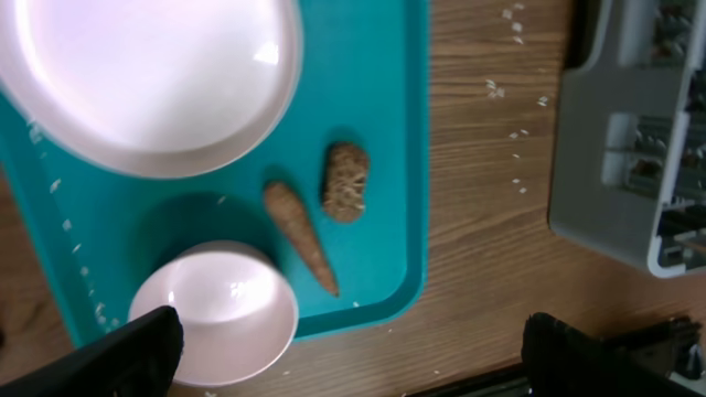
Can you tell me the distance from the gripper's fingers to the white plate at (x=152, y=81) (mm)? 239 millimeters.
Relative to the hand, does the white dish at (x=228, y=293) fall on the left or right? Left.
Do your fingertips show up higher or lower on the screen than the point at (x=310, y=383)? Higher.
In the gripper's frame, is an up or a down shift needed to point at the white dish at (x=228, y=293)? Down.
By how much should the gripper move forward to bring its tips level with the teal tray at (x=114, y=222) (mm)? 167 millimeters.
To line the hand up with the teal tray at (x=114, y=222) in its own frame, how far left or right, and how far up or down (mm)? 185 millimeters to the left, 64 millimeters down.
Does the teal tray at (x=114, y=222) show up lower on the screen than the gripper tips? No.
